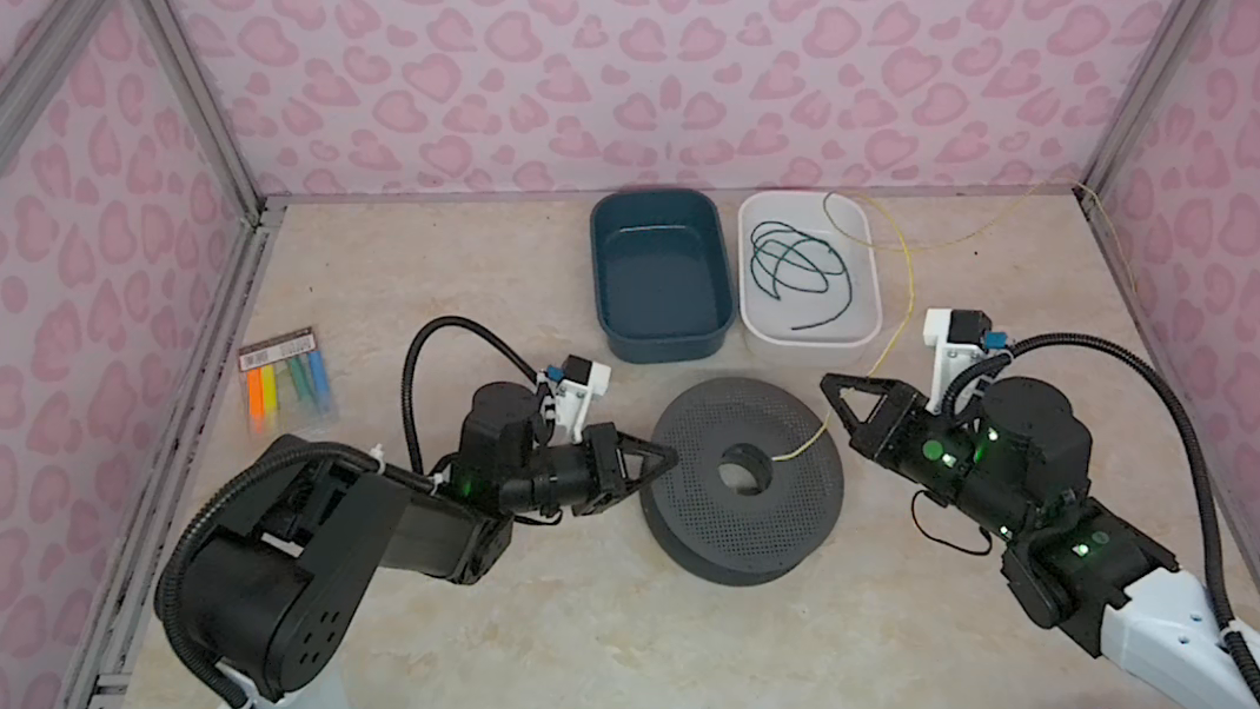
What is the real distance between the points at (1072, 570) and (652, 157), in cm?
78.3
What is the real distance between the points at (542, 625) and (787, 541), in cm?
25.3
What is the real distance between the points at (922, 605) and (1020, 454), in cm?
34.7
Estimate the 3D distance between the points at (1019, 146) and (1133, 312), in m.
0.26
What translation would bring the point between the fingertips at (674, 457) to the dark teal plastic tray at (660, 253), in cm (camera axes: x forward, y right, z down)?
29.6, -0.3, -20.9
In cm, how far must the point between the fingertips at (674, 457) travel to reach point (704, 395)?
7.6
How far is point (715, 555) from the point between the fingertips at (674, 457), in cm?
10.0
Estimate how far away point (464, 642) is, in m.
0.85
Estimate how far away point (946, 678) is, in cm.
83.4
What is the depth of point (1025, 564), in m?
0.60
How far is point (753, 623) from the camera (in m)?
0.86
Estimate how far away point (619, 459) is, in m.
0.84
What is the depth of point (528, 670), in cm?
83.9
